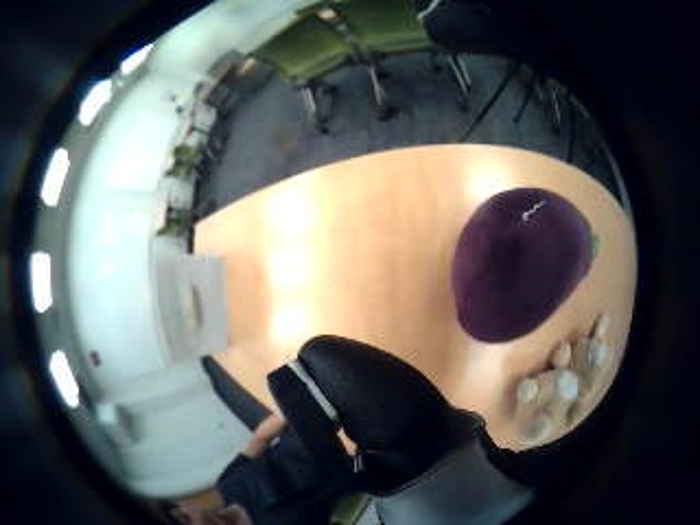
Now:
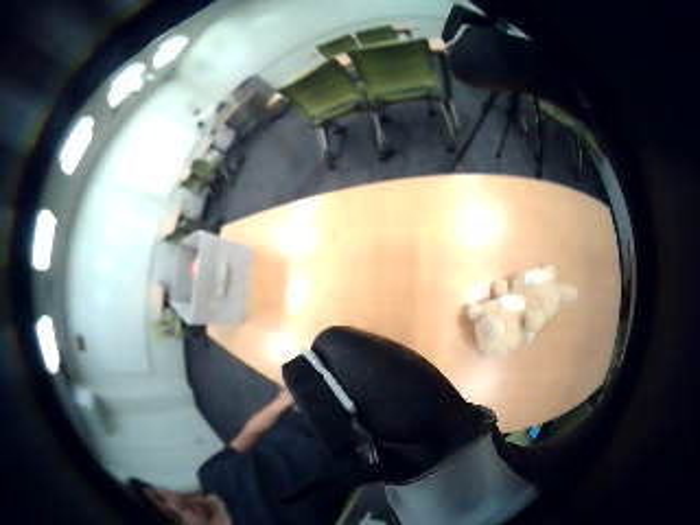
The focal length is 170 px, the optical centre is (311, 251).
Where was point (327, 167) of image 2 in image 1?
[318, 131]
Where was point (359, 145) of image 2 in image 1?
[354, 104]
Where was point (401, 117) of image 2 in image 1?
[401, 71]
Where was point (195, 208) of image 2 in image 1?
[184, 195]
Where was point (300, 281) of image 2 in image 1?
[282, 314]
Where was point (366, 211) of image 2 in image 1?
[374, 210]
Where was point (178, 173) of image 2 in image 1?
[161, 165]
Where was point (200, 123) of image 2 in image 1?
[178, 109]
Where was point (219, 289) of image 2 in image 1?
[190, 322]
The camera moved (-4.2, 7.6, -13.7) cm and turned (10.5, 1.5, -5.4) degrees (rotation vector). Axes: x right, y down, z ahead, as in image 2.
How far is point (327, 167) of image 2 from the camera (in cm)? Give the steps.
Same point in image 1: (318, 131)
Lens distortion: too large to triangulate
Estimated depth ≈ 141.7 cm
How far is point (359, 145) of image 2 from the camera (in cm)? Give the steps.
Same point in image 1: (354, 104)
Lens distortion: too large to triangulate
Estimated depth ≈ 128.6 cm
